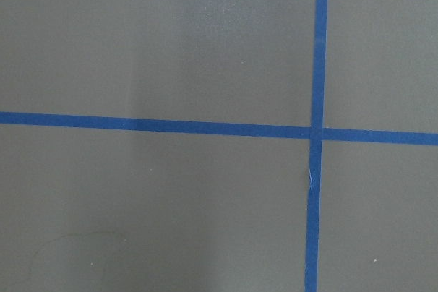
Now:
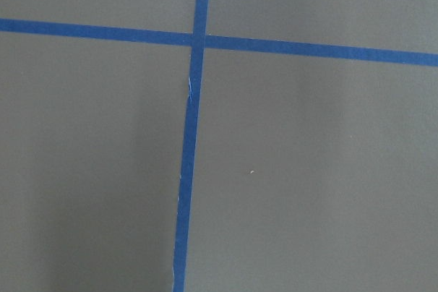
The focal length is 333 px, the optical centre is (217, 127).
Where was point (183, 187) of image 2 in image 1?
[308, 278]
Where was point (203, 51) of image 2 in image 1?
[321, 144]
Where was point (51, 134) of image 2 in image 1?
[179, 228]
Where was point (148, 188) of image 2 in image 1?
[273, 279]
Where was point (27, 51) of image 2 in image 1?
[155, 149]
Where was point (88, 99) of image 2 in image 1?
[213, 193]
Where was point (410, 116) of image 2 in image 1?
out of view
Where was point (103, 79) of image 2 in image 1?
[227, 174]
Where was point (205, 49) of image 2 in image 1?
[323, 141]
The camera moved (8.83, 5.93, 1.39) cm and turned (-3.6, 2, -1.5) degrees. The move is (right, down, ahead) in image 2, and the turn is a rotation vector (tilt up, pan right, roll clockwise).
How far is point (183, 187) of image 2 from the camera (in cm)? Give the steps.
Same point in image 1: (308, 278)
Lens distortion: small
Corrected for the turn = (308, 278) rotated by (3.6, -2, 1.5) degrees = (290, 254)
Disparity in x = 290 - 183 = 107 px
Pixels from centre = 290 - 217 = 73 px
Depth = (focal length * move right - pixels from centre * move ahead) / disparity = (333 * 8.83 - 73 * 1.39) / 107 = (2940.39 - 101.47) / 107 = 2838.92 / 107 = 26.5 cm
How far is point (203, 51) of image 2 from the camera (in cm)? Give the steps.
Same point in image 1: (321, 144)
Lens distortion: small
Corrected for the turn = (321, 144) rotated by (3.6, -2, 1.5) degrees = (308, 126)
Disparity in x = 308 - 203 = 105 px
Pixels from centre = 308 - 217 = 91 px
Depth = (focal length * move right - pixels from centre * move ahead) / disparity = (333 * 8.83 - 91 * 1.39) / 105 = (2940.39 - 126.49) / 105 = 2813.9 / 105 = 26.8 cm
